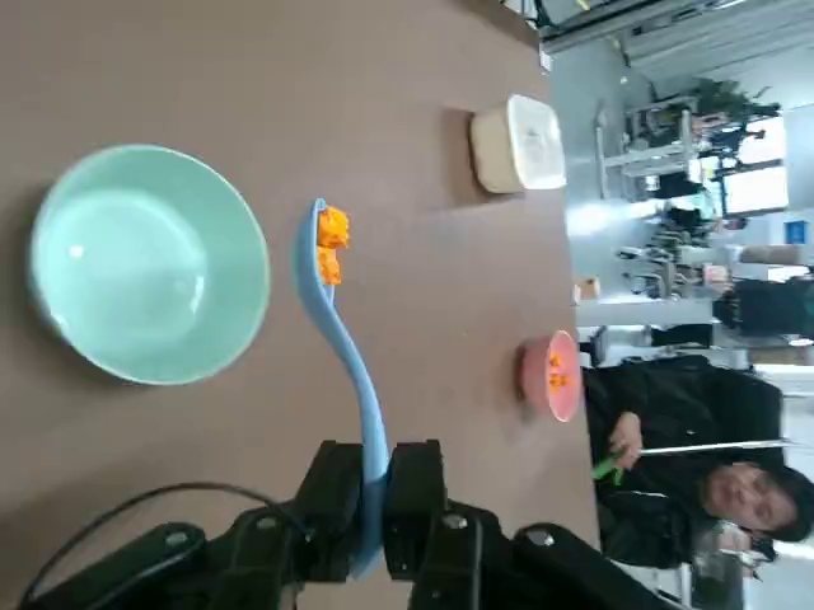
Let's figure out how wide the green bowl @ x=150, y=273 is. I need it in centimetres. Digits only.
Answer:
11.8
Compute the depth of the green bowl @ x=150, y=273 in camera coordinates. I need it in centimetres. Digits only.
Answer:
27.8
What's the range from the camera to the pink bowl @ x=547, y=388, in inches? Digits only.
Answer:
26.6
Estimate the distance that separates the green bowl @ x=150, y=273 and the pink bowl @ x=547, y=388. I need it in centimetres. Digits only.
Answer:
53.7
